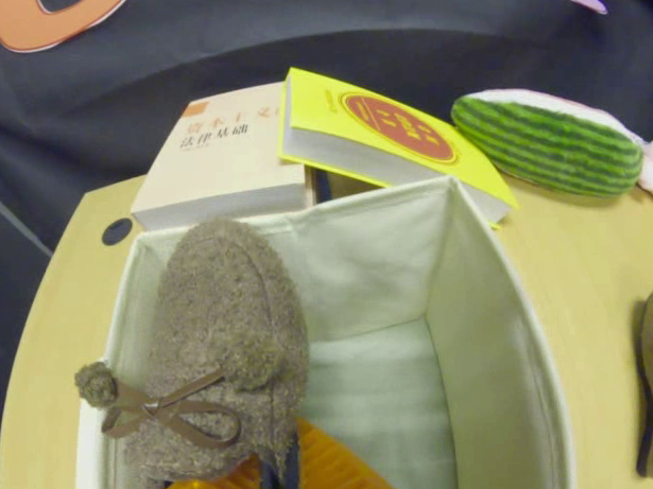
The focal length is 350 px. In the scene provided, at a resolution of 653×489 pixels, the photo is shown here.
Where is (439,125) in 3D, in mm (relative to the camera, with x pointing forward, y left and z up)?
(423, -151, 184)

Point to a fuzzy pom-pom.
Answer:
(96,385)

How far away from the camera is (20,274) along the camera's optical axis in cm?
56.3

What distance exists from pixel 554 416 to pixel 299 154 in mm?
270

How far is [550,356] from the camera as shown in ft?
0.364

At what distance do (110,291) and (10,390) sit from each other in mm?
234

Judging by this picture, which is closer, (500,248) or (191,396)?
(191,396)

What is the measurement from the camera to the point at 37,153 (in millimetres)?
507

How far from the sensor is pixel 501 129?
1.208 feet

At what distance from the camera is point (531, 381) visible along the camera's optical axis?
119 millimetres

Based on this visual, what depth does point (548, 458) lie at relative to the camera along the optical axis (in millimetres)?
92

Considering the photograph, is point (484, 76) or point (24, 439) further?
point (484, 76)

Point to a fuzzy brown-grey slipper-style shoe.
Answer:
(223, 325)

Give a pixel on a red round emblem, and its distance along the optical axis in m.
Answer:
(378, 135), 0.304 m

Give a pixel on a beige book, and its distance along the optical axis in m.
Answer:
(220, 160), 0.319 m

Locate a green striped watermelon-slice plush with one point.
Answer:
(549, 143)

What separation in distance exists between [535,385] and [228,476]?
12.6 cm

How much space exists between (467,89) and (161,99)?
1.767 feet

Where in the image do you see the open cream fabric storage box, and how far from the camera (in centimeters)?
[488,345], 16.5 centimeters

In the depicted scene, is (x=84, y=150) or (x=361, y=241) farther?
(x=84, y=150)

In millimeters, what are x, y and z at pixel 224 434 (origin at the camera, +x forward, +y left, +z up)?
(92, 31, -69)

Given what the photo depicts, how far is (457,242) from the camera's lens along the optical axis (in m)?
0.197

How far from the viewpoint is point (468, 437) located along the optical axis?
0.604ft
